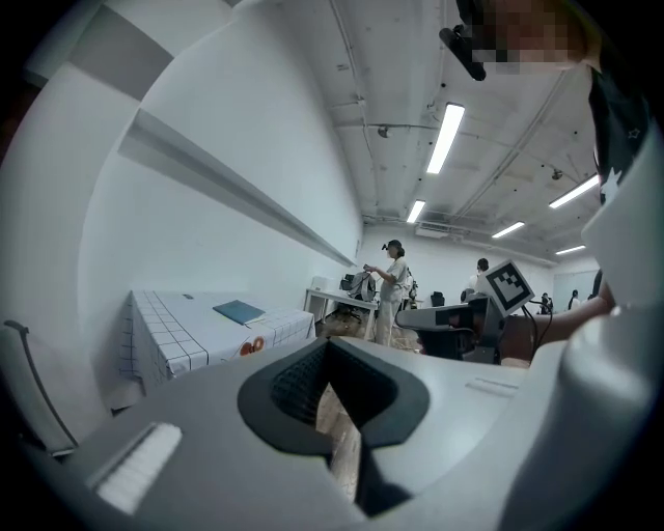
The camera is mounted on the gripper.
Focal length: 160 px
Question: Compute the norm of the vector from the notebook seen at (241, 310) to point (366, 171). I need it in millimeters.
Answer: 3174 millimeters

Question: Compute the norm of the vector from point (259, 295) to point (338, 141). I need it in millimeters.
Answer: 2362 millimeters

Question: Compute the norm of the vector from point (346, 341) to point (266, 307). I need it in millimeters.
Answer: 897 millimeters

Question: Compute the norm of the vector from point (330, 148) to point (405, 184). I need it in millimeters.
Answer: 2201 millimeters

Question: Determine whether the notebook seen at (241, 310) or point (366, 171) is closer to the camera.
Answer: the notebook seen at (241, 310)

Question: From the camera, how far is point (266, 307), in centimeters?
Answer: 87.8 centimeters

